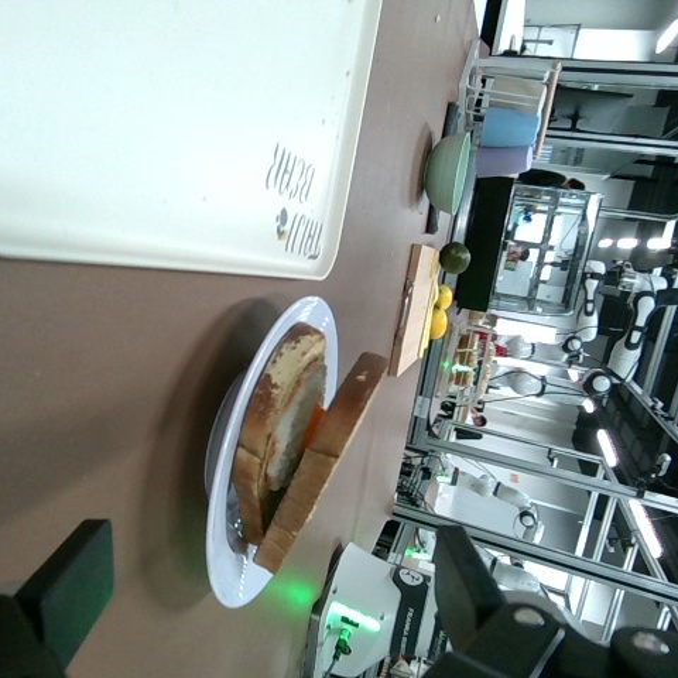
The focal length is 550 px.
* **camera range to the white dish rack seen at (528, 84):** 111cm
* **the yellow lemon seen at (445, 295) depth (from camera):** 128cm
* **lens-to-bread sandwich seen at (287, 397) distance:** 33cm
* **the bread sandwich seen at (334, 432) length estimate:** 16cm
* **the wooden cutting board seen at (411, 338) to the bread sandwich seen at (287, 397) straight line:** 77cm
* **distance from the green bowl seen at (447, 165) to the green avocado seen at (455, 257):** 33cm
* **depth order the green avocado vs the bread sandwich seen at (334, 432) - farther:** The green avocado
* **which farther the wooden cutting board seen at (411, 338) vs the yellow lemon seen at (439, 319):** The yellow lemon
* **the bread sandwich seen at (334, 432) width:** 2cm
